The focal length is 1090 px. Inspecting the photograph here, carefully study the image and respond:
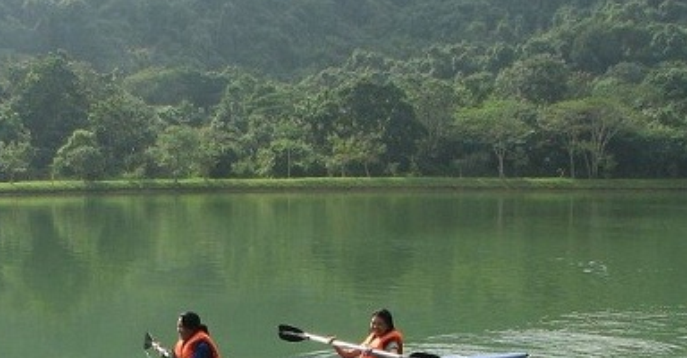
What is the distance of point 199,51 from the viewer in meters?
78.1

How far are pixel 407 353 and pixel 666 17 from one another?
61364mm

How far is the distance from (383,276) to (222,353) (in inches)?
250

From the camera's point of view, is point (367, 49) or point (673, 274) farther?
point (367, 49)

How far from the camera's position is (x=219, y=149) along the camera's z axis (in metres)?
45.6

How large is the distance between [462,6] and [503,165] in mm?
35721

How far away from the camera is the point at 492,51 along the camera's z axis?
204 ft

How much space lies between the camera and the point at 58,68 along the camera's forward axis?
162 ft

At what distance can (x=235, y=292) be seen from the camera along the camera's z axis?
51.3ft

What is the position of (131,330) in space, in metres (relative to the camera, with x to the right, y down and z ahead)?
(-2.51, 1.79, 12.72)

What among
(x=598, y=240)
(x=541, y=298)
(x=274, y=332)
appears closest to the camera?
(x=274, y=332)

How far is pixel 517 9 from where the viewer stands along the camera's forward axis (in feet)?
256

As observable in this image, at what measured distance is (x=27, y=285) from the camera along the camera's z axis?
16.4 meters

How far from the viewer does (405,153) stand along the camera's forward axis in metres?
46.8

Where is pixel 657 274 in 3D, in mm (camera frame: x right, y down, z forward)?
(5015, 1536, 17750)

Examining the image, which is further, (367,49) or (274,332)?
(367,49)

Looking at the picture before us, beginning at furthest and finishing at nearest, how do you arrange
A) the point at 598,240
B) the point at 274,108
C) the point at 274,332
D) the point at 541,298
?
the point at 274,108 > the point at 598,240 > the point at 541,298 > the point at 274,332

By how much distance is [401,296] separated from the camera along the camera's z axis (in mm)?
15387

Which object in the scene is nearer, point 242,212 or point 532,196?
point 242,212

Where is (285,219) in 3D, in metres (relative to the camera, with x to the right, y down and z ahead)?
(-1.59, 1.10, 29.62)

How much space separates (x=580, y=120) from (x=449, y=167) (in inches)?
226

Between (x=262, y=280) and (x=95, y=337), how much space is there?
500cm

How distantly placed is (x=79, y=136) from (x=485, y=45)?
31.7 metres
